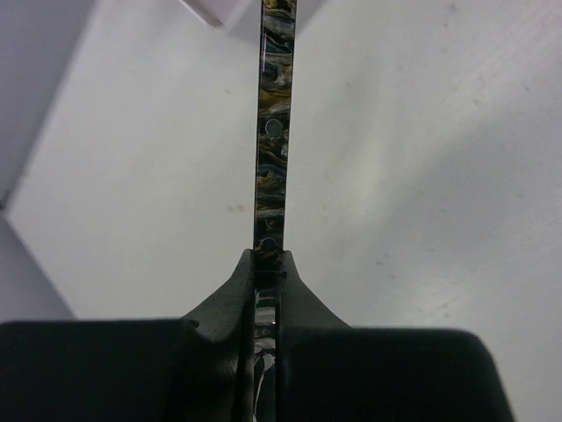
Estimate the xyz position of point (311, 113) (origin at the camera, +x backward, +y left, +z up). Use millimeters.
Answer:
(-264, -19, 77)

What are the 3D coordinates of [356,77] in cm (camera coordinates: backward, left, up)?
(-24.3, -5.0, 9.7)

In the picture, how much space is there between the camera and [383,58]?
233mm

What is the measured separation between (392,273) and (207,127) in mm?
203

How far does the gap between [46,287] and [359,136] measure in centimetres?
49.3

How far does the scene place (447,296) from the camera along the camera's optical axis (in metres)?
0.246

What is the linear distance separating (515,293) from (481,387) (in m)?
0.242

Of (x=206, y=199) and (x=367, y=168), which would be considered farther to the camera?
(x=206, y=199)

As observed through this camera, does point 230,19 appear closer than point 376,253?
Yes

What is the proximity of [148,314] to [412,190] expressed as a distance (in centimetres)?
33.0

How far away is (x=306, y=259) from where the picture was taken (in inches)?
11.52

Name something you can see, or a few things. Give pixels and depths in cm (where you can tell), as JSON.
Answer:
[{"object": "dark marbled handle", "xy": [275, 132], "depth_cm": 10.9}, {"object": "white holder", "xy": [215, 10]}]

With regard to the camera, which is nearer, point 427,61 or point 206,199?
point 427,61

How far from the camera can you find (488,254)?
0.228 meters

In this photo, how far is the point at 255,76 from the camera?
0.279 metres

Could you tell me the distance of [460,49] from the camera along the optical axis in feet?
0.694

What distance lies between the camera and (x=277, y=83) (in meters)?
0.105

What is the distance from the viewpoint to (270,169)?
11.1 cm
